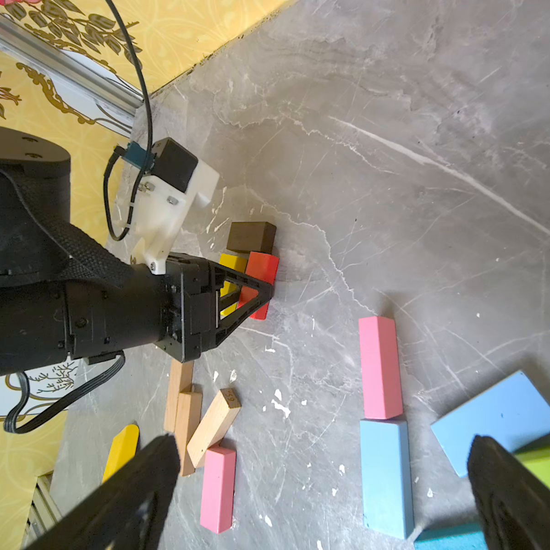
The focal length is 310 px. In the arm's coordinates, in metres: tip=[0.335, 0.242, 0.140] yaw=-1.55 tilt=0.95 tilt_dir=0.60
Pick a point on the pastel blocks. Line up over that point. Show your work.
Pastel blocks: pixel (495, 418)
Where the gripper would land: (437, 416)
Error right in the image ≈ 0.031 m
Error up in the image ≈ 0.001 m
Image right, in the arm's axes = (cos(yaw), sin(yaw)) = (cos(-1.55), sin(-1.55)) = (0.021, -1.000)
Image up, in the arm's axes = (-sin(yaw), cos(yaw)) = (1.000, 0.021)
Move = error right × image right + error up × image up = 0.031 × (0.021, -1.000) + 0.001 × (1.000, 0.021) = (0.002, -0.031) m
New position = tip + move = (0.335, 0.242) + (0.002, -0.031) = (0.337, 0.211) m
Distance to move = √(0.002² + (-0.031)²) = 0.031 m
Lined up before the move (within 0.02 m)? 0.031 ≥ 0.02, so no
